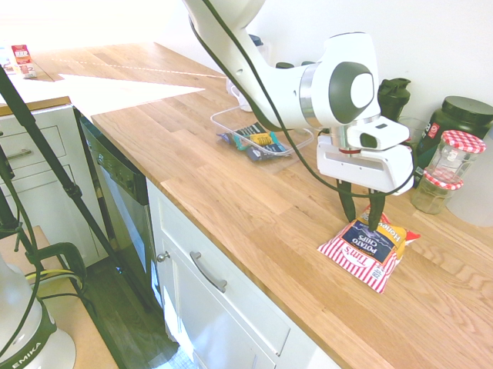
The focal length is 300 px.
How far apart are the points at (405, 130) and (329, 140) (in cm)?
14.7
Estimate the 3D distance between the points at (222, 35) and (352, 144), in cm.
27.7
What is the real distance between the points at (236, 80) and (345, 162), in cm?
25.7
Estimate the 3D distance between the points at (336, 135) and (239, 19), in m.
0.279
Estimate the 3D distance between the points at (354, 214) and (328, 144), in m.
0.162
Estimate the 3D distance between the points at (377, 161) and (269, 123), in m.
0.187
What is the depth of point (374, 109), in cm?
48.3
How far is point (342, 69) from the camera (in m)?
0.393
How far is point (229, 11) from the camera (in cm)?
29.0
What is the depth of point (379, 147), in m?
0.457
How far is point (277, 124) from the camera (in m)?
0.485
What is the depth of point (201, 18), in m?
0.318
